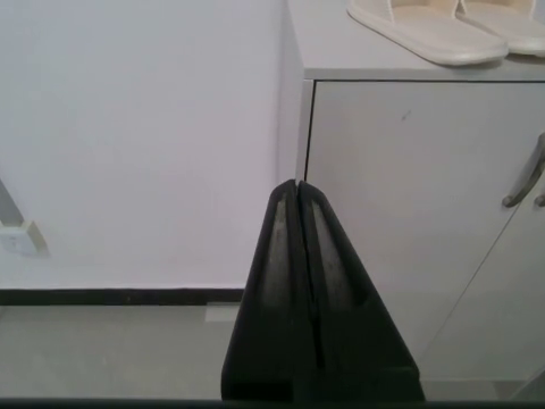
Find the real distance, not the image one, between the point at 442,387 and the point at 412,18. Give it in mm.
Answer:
665
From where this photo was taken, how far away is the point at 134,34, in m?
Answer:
0.45
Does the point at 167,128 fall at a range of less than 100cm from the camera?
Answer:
yep
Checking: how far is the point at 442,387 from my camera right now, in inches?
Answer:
27
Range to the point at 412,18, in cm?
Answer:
29
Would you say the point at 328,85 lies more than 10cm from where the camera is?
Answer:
yep
